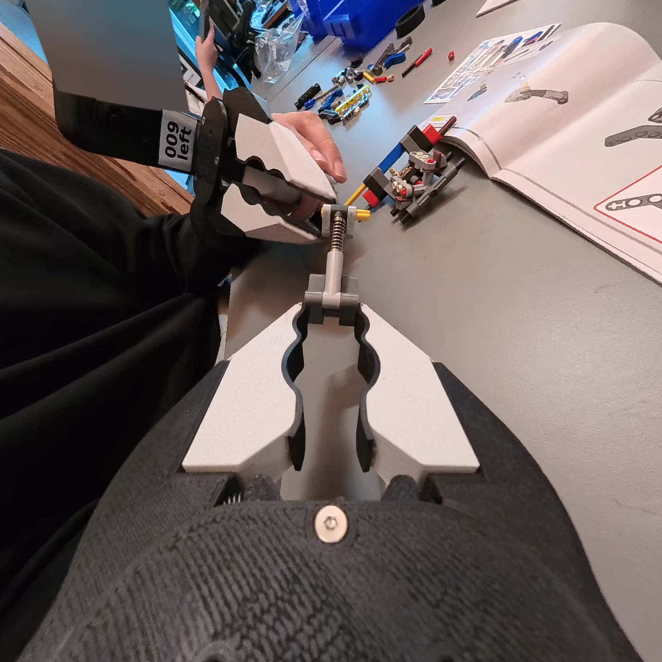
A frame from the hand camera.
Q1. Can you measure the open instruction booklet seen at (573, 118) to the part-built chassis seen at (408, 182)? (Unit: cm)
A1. 10.4 cm.

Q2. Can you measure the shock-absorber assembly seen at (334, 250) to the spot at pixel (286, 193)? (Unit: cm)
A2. 12.3 cm.

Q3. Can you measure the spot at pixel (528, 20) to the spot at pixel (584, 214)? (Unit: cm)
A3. 26.5 cm.

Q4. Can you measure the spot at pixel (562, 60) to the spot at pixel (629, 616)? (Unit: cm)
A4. 29.0 cm.

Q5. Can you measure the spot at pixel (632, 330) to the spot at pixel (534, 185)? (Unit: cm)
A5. 10.2 cm.

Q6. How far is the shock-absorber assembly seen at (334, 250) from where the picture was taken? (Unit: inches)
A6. 5.1 in.

